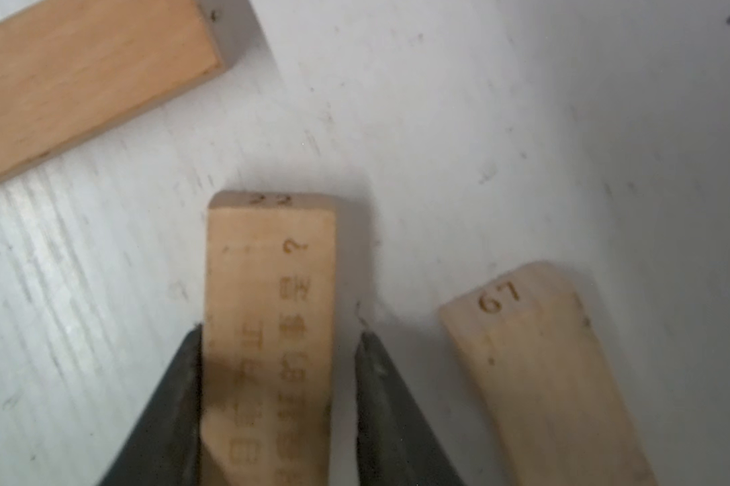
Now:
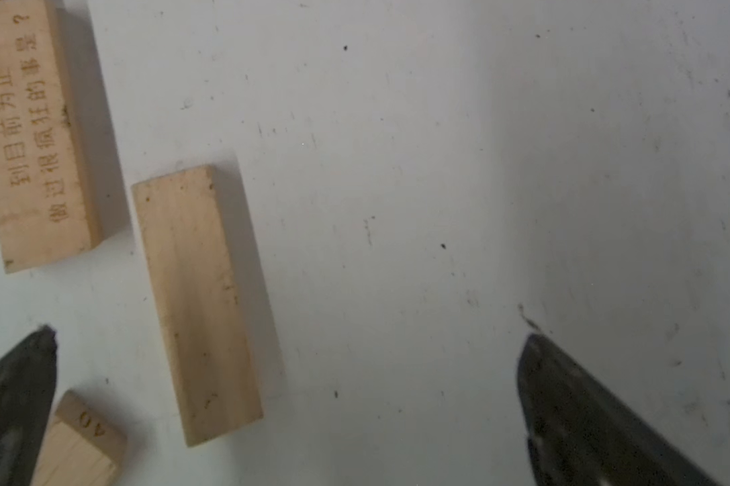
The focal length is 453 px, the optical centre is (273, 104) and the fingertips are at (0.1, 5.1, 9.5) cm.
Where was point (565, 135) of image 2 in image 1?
out of view
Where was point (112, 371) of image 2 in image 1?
out of view
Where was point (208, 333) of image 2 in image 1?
out of view
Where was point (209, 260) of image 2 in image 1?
[607, 440]
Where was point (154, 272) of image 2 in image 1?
[519, 470]
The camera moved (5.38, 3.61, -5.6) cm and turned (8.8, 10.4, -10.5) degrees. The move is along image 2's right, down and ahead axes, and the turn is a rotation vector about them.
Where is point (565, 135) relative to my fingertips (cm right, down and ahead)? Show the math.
Match in image 1: out of view, so can't triangulate
Depth ≈ 18.8 cm
Right of the camera = (x − centre x) × depth / focal length = (565 − 273) × 18.8 / 453 = 12.1 cm
Down from the camera = (y − centre y) × depth / focal length = (135 − 104) × 18.8 / 453 = 1.3 cm
From the fingertips = (right, down, depth) − fingertips = (12.1, 1.3, 18.8) − (0.1, 5.1, 9.5) = (12.0, -3.8, 9.3) cm
Between the fingers? no
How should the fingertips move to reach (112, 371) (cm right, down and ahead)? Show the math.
Match in image 1: out of view, so can't triangulate
Depth ≈ 14.4 cm
Right of the camera ≈ -5.2 cm
Down from the camera ≈ 7.9 cm
From the fingertips = (right, down, depth) − fingertips = (-5.2, 7.9, 14.4) − (0.1, 5.1, 9.5) = (-5.3, 2.8, 4.9) cm
Between the fingers? no
